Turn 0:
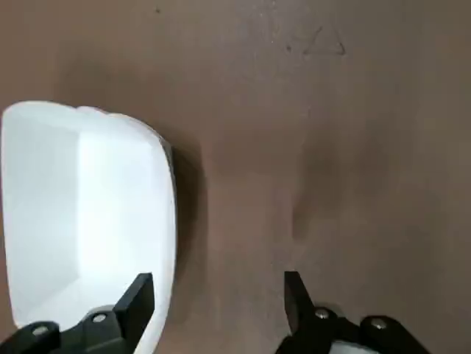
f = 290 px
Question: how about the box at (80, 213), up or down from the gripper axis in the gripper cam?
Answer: up

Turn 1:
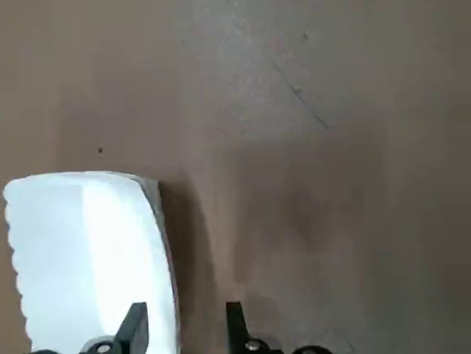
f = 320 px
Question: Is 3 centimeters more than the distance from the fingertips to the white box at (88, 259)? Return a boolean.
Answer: false

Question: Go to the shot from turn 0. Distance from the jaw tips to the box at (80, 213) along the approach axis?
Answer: about 5.0 centimeters

